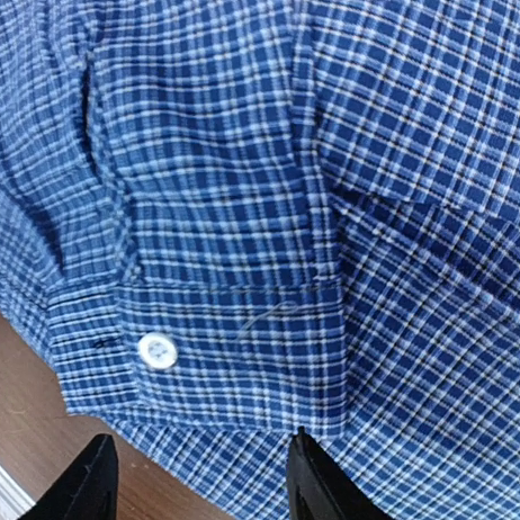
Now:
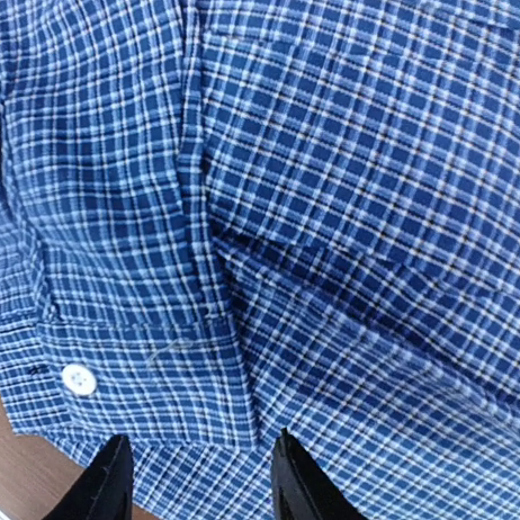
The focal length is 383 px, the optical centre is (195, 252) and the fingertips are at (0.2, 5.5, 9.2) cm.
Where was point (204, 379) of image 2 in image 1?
[300, 359]
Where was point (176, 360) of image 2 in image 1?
[273, 331]
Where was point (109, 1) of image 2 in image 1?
out of view
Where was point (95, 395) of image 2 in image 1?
[173, 370]
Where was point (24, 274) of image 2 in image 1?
[101, 235]
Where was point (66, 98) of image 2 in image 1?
[164, 48]
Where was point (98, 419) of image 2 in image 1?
[172, 397]
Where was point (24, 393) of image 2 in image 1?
[85, 369]
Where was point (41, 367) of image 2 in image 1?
[108, 340]
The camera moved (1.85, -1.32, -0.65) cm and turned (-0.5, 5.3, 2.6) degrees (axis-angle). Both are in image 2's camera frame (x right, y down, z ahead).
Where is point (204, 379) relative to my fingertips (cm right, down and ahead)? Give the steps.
In image 1: (300, 359)
Lens distortion: small
With the camera's turn undone = (300, 359) rotated by (0.5, -5.3, -2.6) degrees = (267, 349)
Parallax in x = 267 - 204 = 63 px
Pixels from centre = 267 - 195 = 72 px
Depth = (focal length · move right - pixels from centre · move ahead) / parallax = (383 · 1.85 - 72 · (-0.65)) / 63 = (708.55 - (-46.8)) / 63 = 755.35 / 63 = 12.0 cm
Right of the camera ≈ 0.3 cm
Down from the camera ≈ 4.2 cm
From the fingertips = (right, down, depth) - fingertips = (0.3, 4.2, 12.0) - (0.2, 5.5, 9.2) = (0.1, -1.3, 2.8) cm
Between the fingers? no
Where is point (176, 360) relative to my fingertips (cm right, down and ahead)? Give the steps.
In image 1: (273, 331)
Lens distortion: small
With the camera's turn undone = (273, 331) rotated by (0.5, -5.3, -2.6) degrees = (240, 324)
Parallax in x = 240 - 176 = 64 px
Pixels from centre = 240 - 195 = 45 px
Depth = (focal length · move right - pixels from centre · move ahead) / parallax = (383 · 1.85 - 45 · (-0.65)) / 64 = (708.55 - (-29.25)) / 64 = 737.8 / 64 = 11.5 cm
Right of the camera ≈ -0.6 cm
Down from the camera ≈ 3.4 cm
From the fingertips = (right, down, depth) - fingertips = (-0.6, 3.4, 11.5) - (0.2, 5.5, 9.2) = (-0.8, -2.1, 2.3) cm
Between the fingers? no
